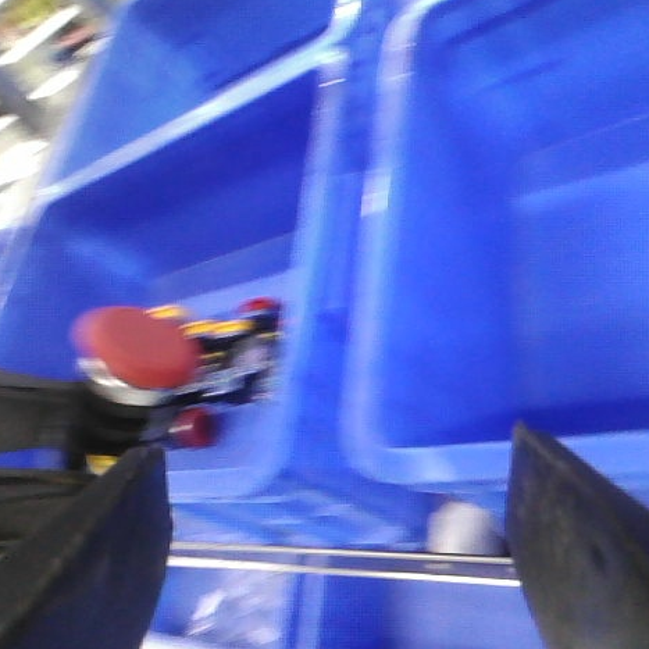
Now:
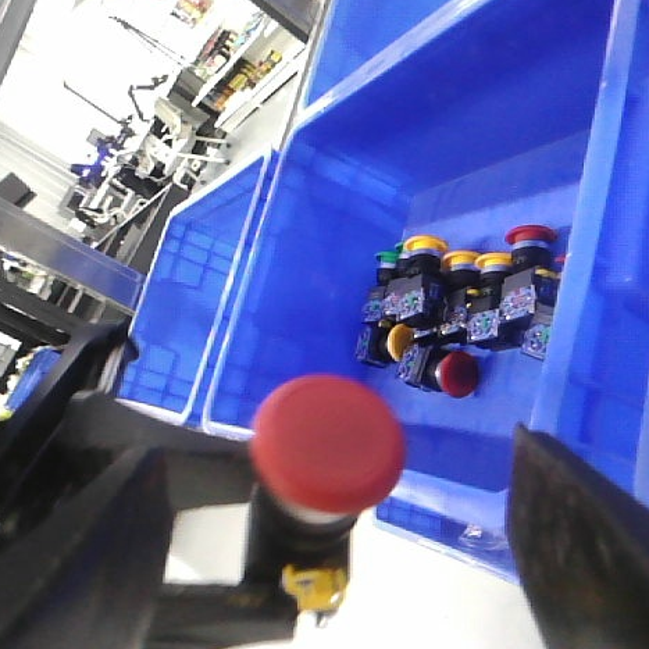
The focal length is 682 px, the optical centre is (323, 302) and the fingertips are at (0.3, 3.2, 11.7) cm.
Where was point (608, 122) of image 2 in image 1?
[319, 202]
